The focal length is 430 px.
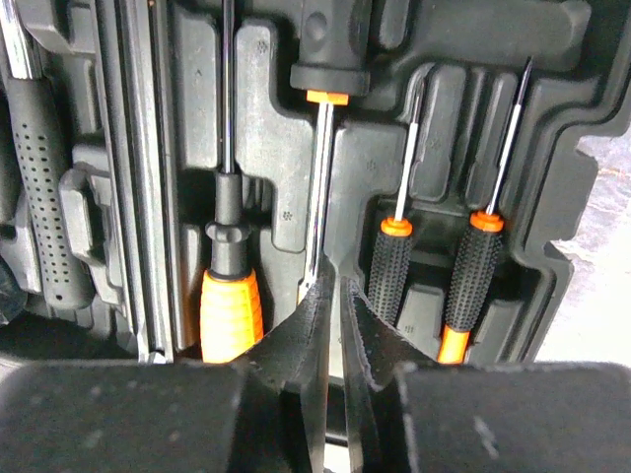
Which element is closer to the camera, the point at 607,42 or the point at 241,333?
the point at 607,42

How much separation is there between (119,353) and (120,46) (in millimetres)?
153

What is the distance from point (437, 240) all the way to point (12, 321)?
0.223 metres

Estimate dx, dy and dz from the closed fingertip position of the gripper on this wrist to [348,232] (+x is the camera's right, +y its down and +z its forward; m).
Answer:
(0.005, -0.019, 0.005)

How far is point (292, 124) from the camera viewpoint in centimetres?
14.4

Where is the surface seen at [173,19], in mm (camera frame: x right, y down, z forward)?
(-46, -70, 140)

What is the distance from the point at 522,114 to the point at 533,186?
22 mm

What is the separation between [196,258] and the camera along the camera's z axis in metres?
0.174

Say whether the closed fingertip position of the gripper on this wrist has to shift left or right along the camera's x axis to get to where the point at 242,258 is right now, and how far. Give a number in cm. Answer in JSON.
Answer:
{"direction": "left", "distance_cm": 3.6}

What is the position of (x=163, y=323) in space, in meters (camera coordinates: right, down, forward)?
(-0.064, 0.037, 0.183)

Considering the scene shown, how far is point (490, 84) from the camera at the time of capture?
0.415 ft

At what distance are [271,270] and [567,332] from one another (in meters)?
0.128

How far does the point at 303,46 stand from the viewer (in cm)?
12.7

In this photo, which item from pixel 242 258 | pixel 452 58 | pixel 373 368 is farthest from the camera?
pixel 242 258

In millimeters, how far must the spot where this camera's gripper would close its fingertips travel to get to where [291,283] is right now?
32

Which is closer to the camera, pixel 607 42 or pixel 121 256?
pixel 607 42

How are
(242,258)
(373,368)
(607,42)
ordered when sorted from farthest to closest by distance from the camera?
(242,258)
(607,42)
(373,368)

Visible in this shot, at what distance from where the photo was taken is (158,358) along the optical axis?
0.194 meters

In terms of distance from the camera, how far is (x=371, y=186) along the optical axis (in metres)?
0.146

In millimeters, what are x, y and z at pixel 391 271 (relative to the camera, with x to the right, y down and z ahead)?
(28, 13, 153)

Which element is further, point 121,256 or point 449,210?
point 121,256

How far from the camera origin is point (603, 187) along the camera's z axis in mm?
149

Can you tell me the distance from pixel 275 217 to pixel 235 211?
16 mm

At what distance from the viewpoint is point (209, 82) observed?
0.146 meters

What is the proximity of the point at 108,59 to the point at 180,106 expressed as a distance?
2.6 cm

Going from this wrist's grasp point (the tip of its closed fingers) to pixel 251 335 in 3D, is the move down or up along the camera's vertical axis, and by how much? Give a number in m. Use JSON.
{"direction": "down", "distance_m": 0.024}

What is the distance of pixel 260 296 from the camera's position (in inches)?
7.35
